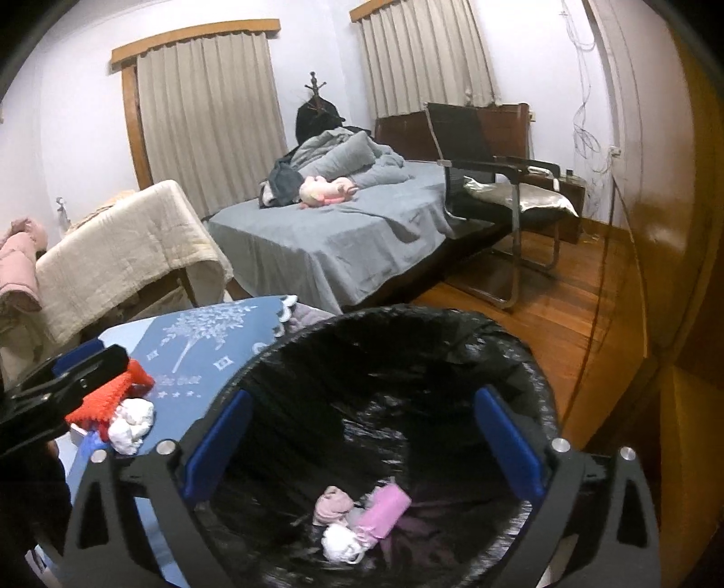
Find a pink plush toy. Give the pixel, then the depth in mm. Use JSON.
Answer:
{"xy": [324, 190], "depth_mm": 1227}

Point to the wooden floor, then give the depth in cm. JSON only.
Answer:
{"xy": [566, 317], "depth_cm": 102.0}

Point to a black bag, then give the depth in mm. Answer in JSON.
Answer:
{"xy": [539, 385], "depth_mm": 201}

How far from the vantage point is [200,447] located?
0.068 m

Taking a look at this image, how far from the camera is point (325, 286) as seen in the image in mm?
887

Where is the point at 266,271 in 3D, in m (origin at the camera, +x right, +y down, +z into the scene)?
(-0.465, -0.182, 1.292)

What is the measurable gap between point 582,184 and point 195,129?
3376 mm

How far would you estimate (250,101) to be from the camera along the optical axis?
2.124 meters

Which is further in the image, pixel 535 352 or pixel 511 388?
pixel 535 352

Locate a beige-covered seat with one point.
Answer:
(122,249)

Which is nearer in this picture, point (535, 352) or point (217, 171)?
point (535, 352)

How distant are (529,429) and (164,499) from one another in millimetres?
108

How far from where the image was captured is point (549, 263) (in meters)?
1.302

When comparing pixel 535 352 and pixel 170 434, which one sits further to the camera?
pixel 535 352

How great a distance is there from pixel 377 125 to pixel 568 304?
2782mm

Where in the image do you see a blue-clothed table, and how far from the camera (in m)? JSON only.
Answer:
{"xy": [213, 358], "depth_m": 0.362}

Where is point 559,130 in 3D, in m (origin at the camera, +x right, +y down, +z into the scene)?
(1.573, -1.426, 1.447)

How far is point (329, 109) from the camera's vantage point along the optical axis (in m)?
2.580

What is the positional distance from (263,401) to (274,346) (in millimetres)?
73

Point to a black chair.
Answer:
(493,177)

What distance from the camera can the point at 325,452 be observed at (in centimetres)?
32.5

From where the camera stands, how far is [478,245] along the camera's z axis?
5.184 feet

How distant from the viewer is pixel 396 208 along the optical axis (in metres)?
1.094
